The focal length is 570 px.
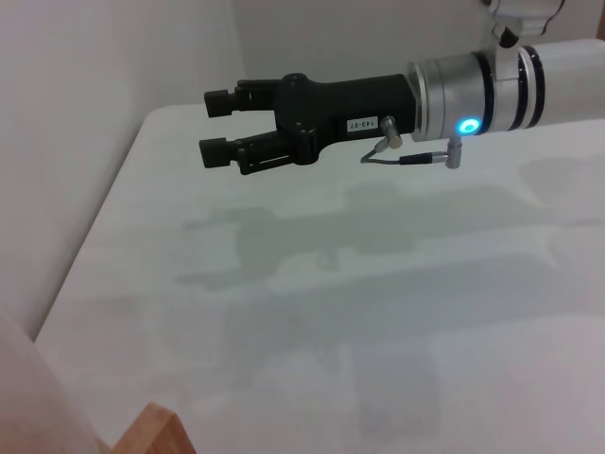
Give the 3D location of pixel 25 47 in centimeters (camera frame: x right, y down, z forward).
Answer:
(-22.0, -14.8, 47.4)

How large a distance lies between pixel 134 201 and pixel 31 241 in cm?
12.1

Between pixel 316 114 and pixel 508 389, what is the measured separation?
8.51 inches

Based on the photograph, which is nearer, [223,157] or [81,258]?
[223,157]

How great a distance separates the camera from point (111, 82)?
24.32 inches

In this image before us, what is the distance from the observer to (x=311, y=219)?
52.1 centimetres

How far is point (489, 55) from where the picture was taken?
12.77 inches

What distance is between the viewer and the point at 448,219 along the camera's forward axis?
1.633 feet

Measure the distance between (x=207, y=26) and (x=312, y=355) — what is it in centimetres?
68.4

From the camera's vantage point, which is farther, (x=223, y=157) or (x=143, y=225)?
(x=143, y=225)

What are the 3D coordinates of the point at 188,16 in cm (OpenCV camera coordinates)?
(-15.7, -31.3, 85.2)

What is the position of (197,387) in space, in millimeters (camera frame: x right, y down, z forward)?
(-69, 111, 407)

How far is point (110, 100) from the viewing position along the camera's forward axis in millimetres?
615

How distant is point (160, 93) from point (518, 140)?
0.440 m

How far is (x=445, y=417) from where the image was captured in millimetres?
367

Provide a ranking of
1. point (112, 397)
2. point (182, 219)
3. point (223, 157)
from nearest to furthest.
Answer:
point (223, 157) < point (112, 397) < point (182, 219)

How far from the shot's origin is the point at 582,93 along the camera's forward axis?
1.077ft

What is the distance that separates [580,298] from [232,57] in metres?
0.805

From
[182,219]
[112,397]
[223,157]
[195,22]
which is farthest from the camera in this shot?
[195,22]

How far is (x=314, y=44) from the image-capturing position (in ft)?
3.451

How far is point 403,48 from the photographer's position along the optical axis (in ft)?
3.382

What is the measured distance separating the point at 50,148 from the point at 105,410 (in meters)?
0.236

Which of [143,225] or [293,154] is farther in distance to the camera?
[143,225]
